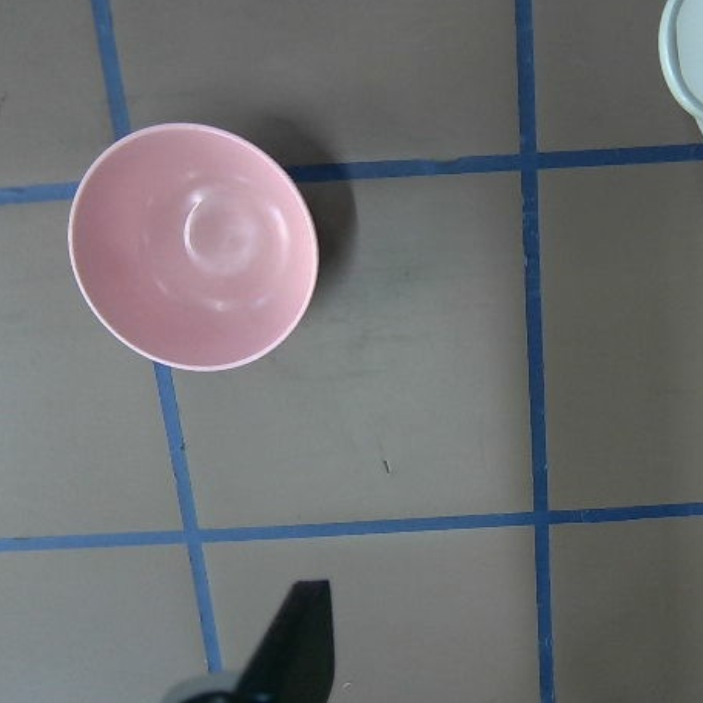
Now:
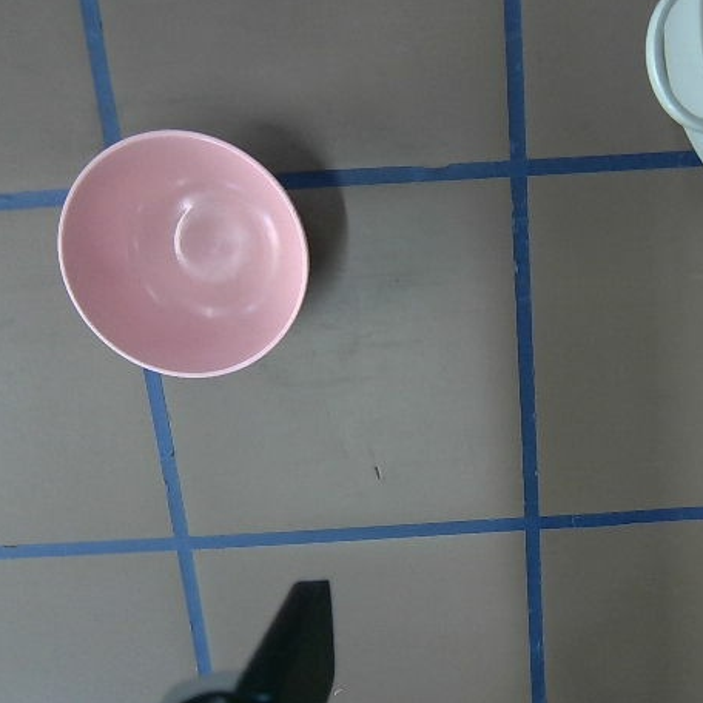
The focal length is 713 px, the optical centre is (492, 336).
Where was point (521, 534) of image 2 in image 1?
[530, 529]
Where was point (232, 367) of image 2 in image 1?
[241, 360]
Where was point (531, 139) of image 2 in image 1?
[541, 132]
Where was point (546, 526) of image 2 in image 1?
[555, 521]
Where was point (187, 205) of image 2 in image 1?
[197, 199]
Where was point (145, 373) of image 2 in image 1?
[155, 366]
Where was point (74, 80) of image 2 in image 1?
[84, 74]
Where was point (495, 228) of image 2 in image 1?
[505, 222]
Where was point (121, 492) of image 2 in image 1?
[131, 485]
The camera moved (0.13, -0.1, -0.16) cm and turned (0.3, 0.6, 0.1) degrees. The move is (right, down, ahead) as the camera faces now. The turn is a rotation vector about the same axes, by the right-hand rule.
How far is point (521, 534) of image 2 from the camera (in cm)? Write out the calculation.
In image 1: (530, 529)
Lens distortion: small
Without the rotation = (530, 529) rotated by (-0.3, -0.6, -0.1) degrees = (523, 533)
Parallax in x = 523 - 521 = 2 px, too small to triangulate
Estimated depth ≈ 49.2 cm
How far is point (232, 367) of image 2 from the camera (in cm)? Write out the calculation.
In image 1: (241, 360)
Lens distortion: small
Without the rotation = (241, 360) rotated by (-0.3, -0.6, -0.1) degrees = (233, 364)
Parallax in y = 364 - 367 = -3 px, too small to triangulate
Estimated depth ≈ 40.1 cm
